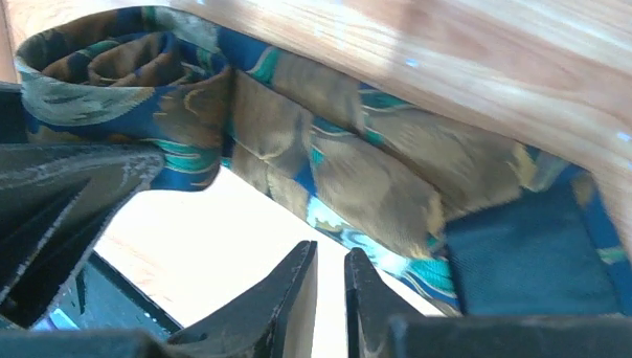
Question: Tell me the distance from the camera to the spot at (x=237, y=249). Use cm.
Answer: 26 cm

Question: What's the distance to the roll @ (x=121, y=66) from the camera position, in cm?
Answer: 18 cm

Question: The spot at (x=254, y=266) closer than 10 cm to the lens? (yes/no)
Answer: no

